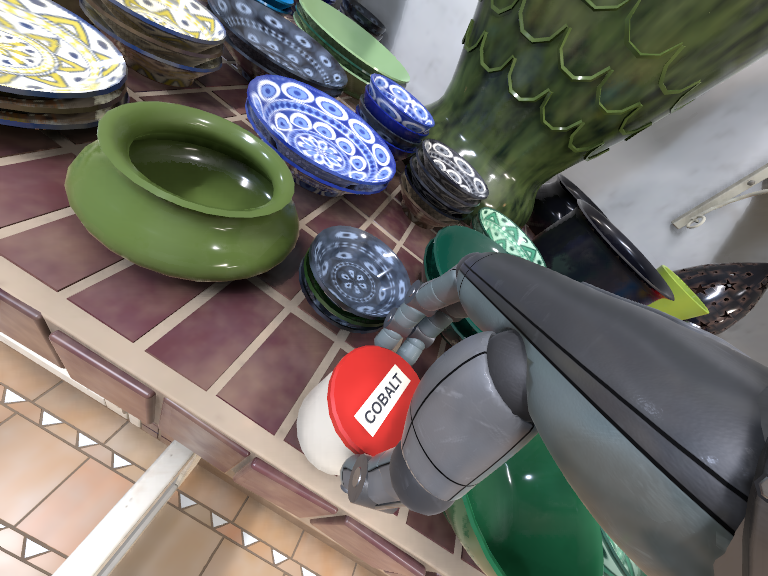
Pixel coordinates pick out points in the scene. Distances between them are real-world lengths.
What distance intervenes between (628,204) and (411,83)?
0.77m

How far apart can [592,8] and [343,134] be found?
35.9cm

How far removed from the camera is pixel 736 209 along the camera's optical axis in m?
0.83

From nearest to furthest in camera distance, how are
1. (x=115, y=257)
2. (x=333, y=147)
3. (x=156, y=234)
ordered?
(x=156, y=234), (x=115, y=257), (x=333, y=147)

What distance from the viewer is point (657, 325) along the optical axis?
0.06m

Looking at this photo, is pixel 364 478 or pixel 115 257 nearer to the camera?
pixel 364 478

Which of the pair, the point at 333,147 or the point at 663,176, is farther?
the point at 663,176

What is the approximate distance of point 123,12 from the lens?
0.914ft

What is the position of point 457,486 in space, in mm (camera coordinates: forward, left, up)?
(92, -23, -63)

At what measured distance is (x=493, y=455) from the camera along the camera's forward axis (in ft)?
0.28

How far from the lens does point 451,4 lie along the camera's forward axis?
30.64 inches

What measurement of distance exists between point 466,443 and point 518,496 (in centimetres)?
23.9

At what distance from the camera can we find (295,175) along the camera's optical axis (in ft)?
1.17

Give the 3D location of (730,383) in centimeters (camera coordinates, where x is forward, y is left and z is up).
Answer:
(4.8, -5.8, -1.6)

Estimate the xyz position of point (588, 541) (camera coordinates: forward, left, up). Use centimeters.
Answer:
(21.4, -15.0, -18.6)

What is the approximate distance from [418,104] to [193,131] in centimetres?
41.3

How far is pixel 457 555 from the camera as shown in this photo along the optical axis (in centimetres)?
22.4

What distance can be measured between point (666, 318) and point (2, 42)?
43.4 centimetres

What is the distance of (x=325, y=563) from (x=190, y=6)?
1.01 metres

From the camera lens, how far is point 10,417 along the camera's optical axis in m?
0.53

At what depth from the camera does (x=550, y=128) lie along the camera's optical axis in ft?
1.58

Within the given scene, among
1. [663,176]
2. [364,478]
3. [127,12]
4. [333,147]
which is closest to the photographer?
[364,478]

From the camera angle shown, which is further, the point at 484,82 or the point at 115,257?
the point at 484,82
